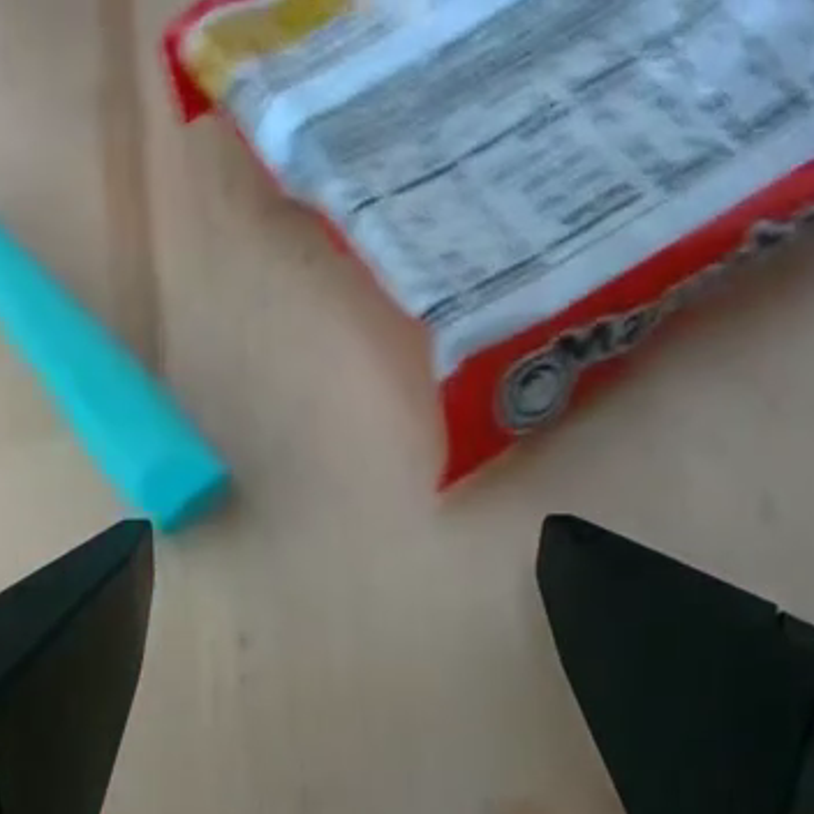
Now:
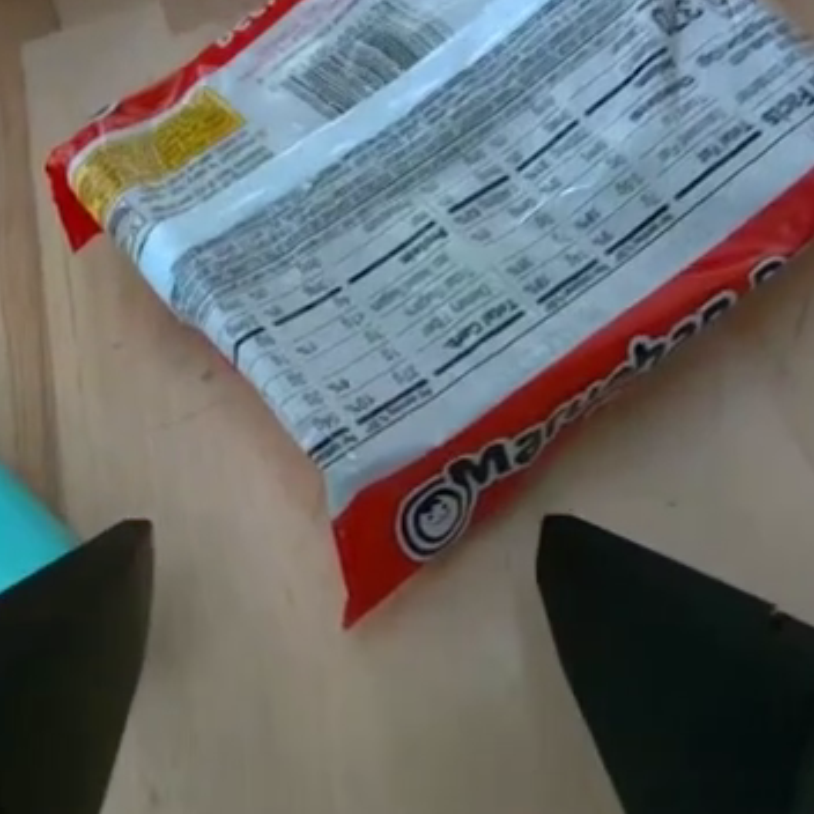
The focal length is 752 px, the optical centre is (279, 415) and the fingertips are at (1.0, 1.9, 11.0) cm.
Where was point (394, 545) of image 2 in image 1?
[491, 416]
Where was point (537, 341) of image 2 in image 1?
[654, 222]
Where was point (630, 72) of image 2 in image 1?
out of view
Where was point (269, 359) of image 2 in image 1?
[383, 227]
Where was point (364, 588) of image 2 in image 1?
[457, 457]
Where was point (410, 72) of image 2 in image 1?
out of view
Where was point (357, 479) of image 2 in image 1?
[462, 347]
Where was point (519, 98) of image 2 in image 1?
out of view
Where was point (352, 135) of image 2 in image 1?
[478, 10]
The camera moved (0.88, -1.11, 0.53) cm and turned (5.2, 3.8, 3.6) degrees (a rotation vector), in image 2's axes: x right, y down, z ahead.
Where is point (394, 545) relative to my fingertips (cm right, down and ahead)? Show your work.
Match in image 1: (491, 416)
Lens distortion: small
Without the rotation = (491, 416) rotated by (-5.2, -3.8, -3.6) degrees = (440, 472)
Disparity in y = 472 - 545 = -73 px
Pixels from centre = 472 - 415 = 57 px
Depth = (focal length × move down - pixels from centre × move ahead) / disparity = (752 × (-1.11) - 57 × 0.53) / (-73) = (-834.72 - 30.21) / (-73) = -864.93 / (-73) = 11.8 cm
Right of the camera = (x - centre x) × depth / focal length = (394 - 279) × 11.8 / 752 = 1.8 cm
Down from the camera = (y - centre y) × depth / focal length = (545 - 415) × 11.8 / 752 = 2.0 cm
Offset = (right, down, depth) - fingertips = (1.8, 2.0, 11.8) - (1.0, 1.9, 11.0) = (0.8, 0.1, 0.8) cm
Would the fingertips close on that exact spot? maybe
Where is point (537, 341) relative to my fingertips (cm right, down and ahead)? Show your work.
Match in image 1: (654, 222)
Lens distortion: small
Without the rotation = (654, 222) rotated by (-5.2, -3.8, -3.6) degrees = (577, 277)
Disparity in y = 277 - 341 = -64 px
Pixels from centre = 277 - 415 = -138 px
Depth = (focal length × move down - pixels from centre × move ahead) / disparity = (752 × (-1.11) - (-138) × 0.53) / (-64) = (-834.72 - (-73.14)) / (-64) = -761.58 / (-64) = 11.9 cm
Right of the camera = (x - centre x) × depth / focal length = (537 - 279) × 11.9 / 752 = 4.1 cm
Down from the camera = (y - centre y) × depth / focal length = (341 - 415) × 11.9 / 752 = -1.2 cm
Offset = (right, down, depth) - fingertips = (4.1, -1.2, 11.9) - (1.0, 1.9, 11.0) = (3.1, -3.1, 0.9) cm
Would the fingertips close on that exact spot? no
